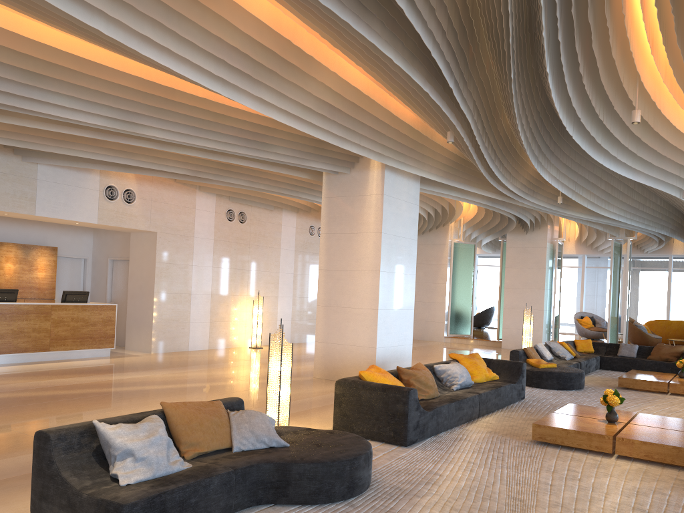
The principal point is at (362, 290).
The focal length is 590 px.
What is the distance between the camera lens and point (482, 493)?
454cm

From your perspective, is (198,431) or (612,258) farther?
(612,258)

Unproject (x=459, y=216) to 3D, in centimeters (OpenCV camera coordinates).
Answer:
(312, -237, 1901)

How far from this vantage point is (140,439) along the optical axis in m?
3.68

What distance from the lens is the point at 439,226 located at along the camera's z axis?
755 inches

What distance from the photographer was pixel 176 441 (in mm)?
4145

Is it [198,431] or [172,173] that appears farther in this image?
[172,173]

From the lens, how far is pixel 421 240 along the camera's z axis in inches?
799

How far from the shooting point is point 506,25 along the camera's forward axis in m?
4.94

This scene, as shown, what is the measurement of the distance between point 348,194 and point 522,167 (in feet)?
10.5

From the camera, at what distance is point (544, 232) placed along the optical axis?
1774cm

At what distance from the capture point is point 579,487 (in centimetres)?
480

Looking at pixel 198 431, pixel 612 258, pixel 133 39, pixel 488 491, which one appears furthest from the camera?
pixel 612 258

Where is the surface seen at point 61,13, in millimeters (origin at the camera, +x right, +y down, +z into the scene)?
(-2380, -2198, 4689)

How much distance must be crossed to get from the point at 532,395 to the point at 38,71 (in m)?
7.98

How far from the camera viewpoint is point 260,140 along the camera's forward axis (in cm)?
872

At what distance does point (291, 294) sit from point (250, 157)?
773 cm

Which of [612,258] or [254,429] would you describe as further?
[612,258]

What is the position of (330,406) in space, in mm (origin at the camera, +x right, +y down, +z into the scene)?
(-423, 1520, 7780)

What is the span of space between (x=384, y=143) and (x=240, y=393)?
4127 millimetres

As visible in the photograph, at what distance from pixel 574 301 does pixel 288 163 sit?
18.3m

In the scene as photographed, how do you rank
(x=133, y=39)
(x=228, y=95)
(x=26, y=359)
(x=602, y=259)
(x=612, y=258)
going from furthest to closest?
(x=602, y=259)
(x=612, y=258)
(x=26, y=359)
(x=228, y=95)
(x=133, y=39)

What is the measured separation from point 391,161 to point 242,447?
5962 mm
